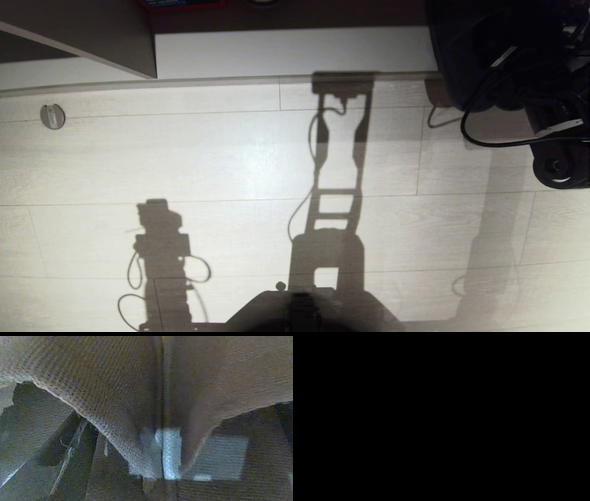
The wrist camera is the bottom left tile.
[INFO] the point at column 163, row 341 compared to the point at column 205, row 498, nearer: point at column 205, row 498
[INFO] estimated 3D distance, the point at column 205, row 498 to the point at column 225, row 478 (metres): 0.015
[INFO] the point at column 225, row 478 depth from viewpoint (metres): 0.118
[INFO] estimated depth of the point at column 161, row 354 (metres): 0.135
